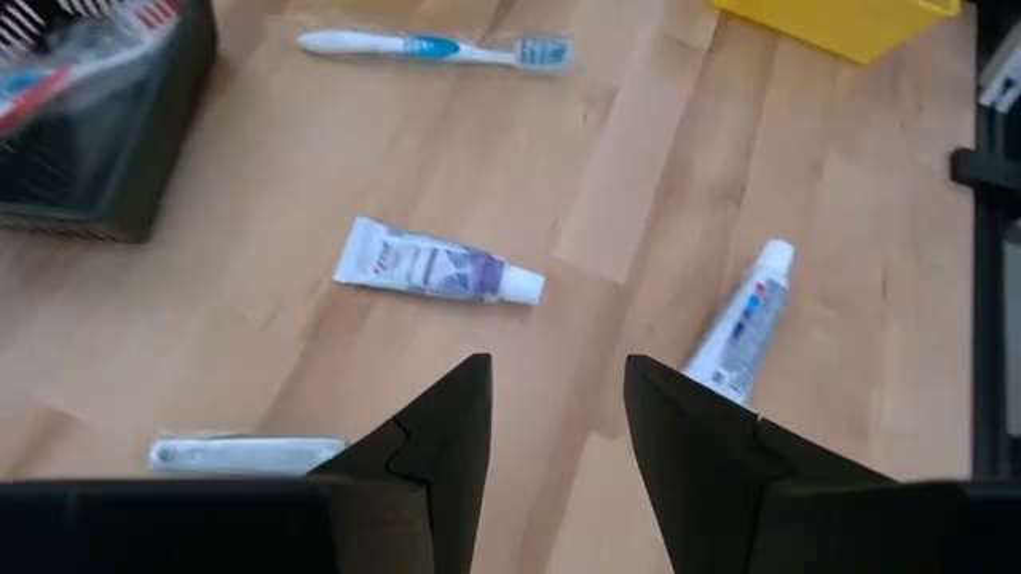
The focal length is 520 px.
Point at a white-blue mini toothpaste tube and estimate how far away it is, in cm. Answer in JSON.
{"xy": [394, 260], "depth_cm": 24.9}
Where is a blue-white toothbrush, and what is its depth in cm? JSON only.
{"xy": [540, 55], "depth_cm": 30.5}
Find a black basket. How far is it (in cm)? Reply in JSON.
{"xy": [86, 160], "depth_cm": 25.4}
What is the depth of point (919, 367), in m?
0.282
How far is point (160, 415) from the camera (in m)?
0.220
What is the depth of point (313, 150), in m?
0.277
